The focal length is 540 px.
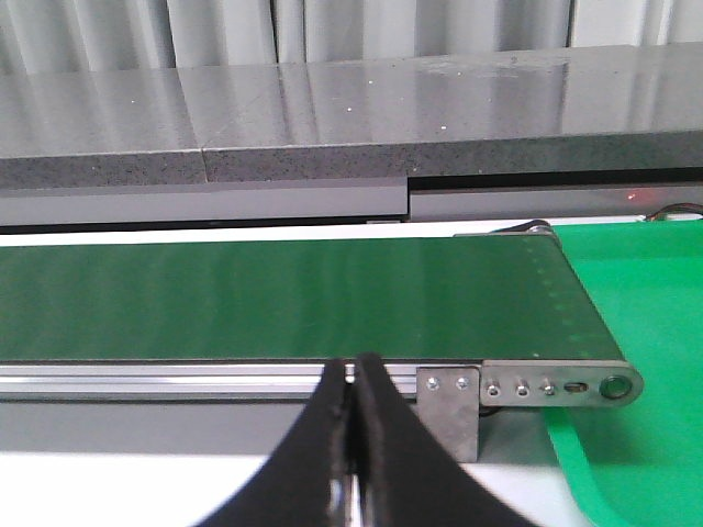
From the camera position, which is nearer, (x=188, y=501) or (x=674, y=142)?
(x=188, y=501)

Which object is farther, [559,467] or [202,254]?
[202,254]

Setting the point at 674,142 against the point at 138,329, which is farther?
the point at 674,142

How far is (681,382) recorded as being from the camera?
0.36 meters

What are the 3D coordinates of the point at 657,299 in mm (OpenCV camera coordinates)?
(254, 40, 448)

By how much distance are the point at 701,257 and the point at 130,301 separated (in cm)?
48.8

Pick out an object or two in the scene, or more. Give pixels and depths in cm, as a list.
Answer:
- green tray (648, 331): 41.2 cm

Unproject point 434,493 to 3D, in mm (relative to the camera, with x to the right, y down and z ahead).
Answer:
(11, 30, 67)

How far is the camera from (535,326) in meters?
0.31

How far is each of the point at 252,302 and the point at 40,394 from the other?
13.1 cm

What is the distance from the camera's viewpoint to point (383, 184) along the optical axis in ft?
1.97

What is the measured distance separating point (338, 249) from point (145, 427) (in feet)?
0.59

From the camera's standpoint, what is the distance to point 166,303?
35.9cm

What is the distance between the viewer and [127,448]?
340mm

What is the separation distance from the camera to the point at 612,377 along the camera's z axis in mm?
279

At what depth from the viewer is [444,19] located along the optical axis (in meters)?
1.09

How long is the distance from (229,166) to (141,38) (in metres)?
0.71

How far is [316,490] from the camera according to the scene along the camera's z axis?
68mm
